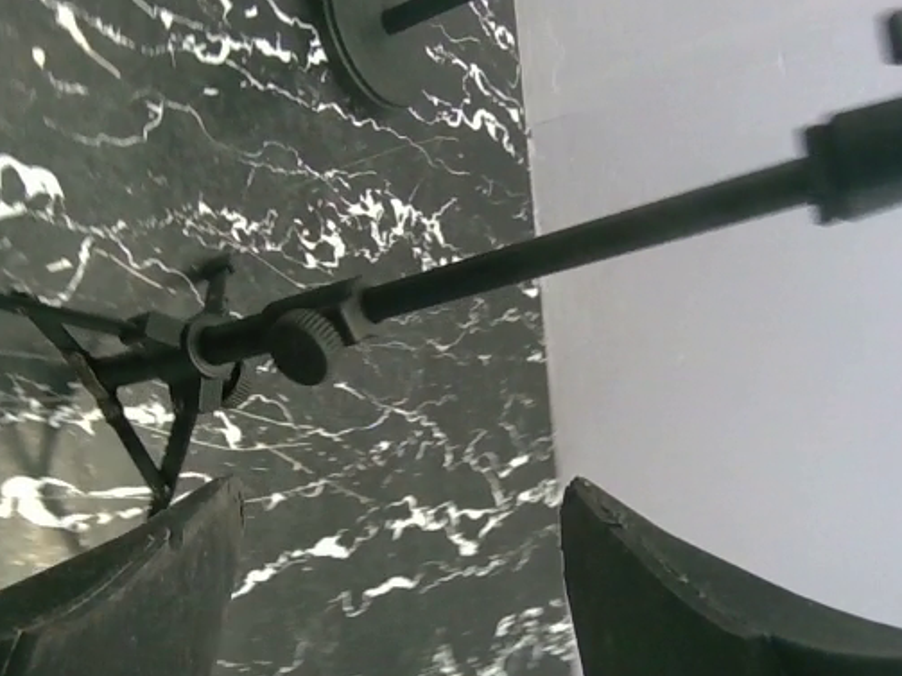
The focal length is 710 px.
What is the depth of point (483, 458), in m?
0.588
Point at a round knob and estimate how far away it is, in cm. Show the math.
Pixel: (303, 341)
Opposite edges: (277, 319), (329, 371)
Span in pixels = √((329 − 277)² + (371 − 319)²) = 74 px
True span ≈ 2.1 cm
Depth = focal length × true span ÷ span in pixels = 710 × 2.1 ÷ 74 = 20.1 cm
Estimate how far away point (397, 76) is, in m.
0.501
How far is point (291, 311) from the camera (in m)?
0.209
